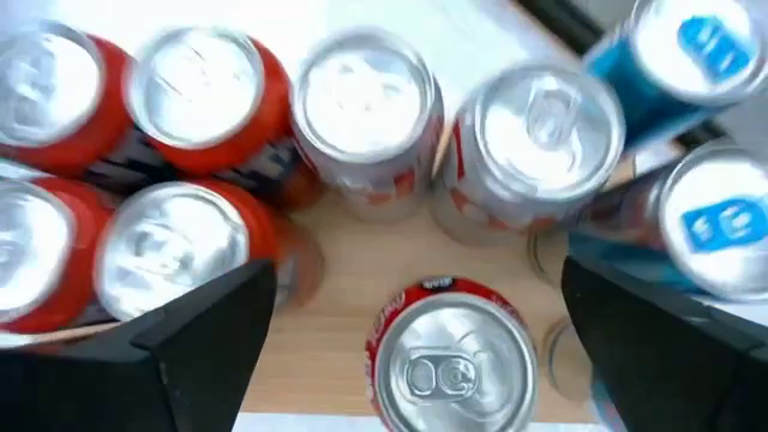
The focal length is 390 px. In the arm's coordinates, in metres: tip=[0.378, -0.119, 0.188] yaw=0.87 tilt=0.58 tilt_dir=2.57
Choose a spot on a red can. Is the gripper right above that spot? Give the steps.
Red can: at (447, 358)
Where the gripper would land: (419, 285)
Error right in the image ≈ 0.009 m
Error up in the image ≈ -0.025 m
Image right, in the arm's axes = (cos(yaw), sin(yaw)) = (cos(0.87), sin(0.87)) = (0.645, 0.764)
Image up, in the arm's axes = (-sin(yaw), cos(yaw)) = (-0.764, 0.645)
Move = error right × image right + error up × image up = 0.009 × (0.645, 0.764) + (-0.025) × (-0.764, 0.645) = (0.025, -0.009) m
Target = tip + move = (0.378, -0.119) + (0.025, -0.009) = (0.403, -0.128) m
Distance to move = √(0.025² + (-0.009)²) = 0.027 m
Lined up (within 0.02 m)? 0.027 ≥ 0.02, so no
